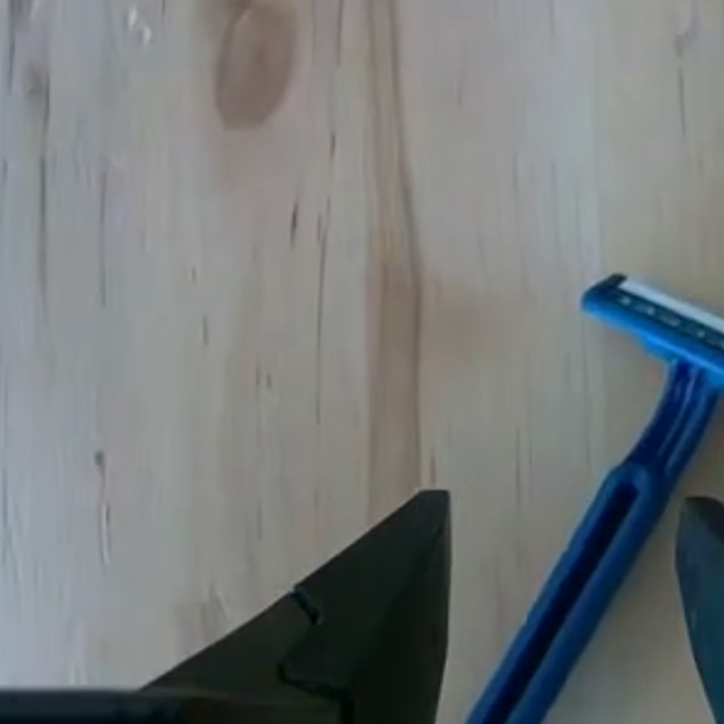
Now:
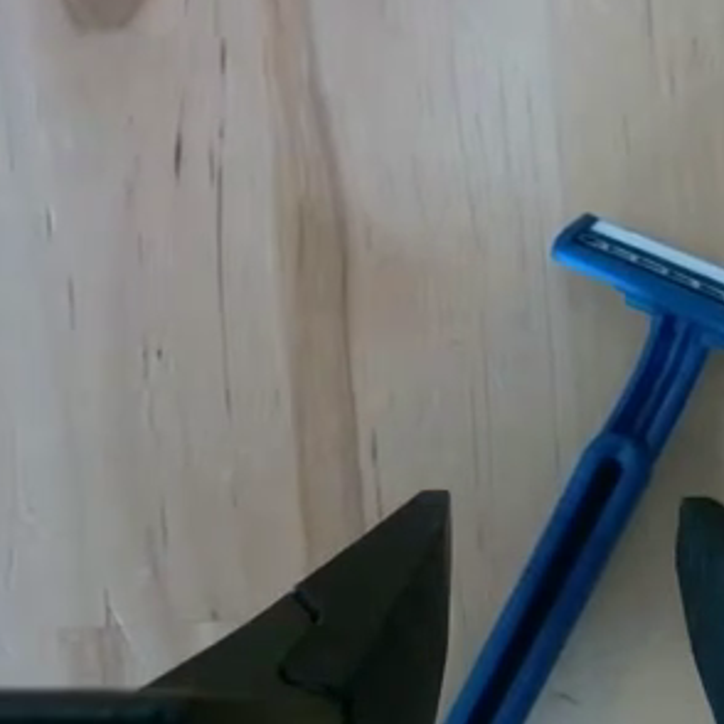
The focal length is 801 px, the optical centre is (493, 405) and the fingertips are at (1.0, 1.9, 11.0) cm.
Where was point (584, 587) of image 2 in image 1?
[602, 596]
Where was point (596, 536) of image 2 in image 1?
[612, 550]
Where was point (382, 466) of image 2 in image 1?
[439, 483]
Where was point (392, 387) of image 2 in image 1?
[451, 416]
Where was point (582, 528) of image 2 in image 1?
[599, 543]
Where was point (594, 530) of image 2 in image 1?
[610, 545]
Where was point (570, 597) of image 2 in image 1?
[586, 605]
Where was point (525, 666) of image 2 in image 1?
[540, 670]
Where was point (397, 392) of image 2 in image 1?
[455, 421]
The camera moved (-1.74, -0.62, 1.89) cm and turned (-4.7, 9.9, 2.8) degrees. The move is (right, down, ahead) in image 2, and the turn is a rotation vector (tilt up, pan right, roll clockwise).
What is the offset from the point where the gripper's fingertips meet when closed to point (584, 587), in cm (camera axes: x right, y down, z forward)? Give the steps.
In image 1: (602, 596)
Lens distortion: small
Without the rotation = (602, 596) rotated by (4.7, -9.9, -2.8) degrees = (470, 524)
Parallax in x = 470 - 584 = -114 px
Pixels from centre = 470 - 493 = -23 px
Depth = (focal length * move right - pixels from centre * move ahead) / parallax = (801 * (-1.74) - (-23) * 1.89) / (-114) = (-1393.74 - (-43.47)) / (-114) = -1350.27 / (-114) = 11.8 cm
Right of the camera = (x - centre x) * depth / focal length = (584 - 493) * 11.8 / 801 = 1.3 cm
Down from the camera = (y - centre y) * depth / focal length = (587 - 405) * 11.8 / 801 = 2.7 cm
Offset = (right, down, depth) - fingertips = (1.3, 2.7, 11.8) - (1.0, 1.9, 11.0) = (0.3, 0.8, 0.8) cm
Between the fingers? maybe
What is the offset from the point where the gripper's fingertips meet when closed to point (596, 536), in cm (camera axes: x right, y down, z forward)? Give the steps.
In image 1: (612, 550)
Lens distortion: small
Without the rotation = (612, 550) rotated by (4.7, -9.9, -2.8) degrees = (477, 479)
Parallax in x = 477 - 596 = -119 px
Pixels from centre = 477 - 493 = -16 px
Depth = (focal length * move right - pixels from centre * move ahead) / parallax = (801 * (-1.74) - (-16) * 1.89) / (-119) = (-1393.74 - (-30.24)) / (-119) = -1363.5 / (-119) = 11.5 cm
Right of the camera = (x - centre x) * depth / focal length = (596 - 493) * 11.5 / 801 = 1.5 cm
Down from the camera = (y - centre y) * depth / focal length = (536 - 405) * 11.5 / 801 = 1.9 cm
Offset = (right, down, depth) - fingertips = (1.5, 1.9, 11.5) - (1.0, 1.9, 11.0) = (0.5, 0.0, 0.5) cm
Between the fingers? yes
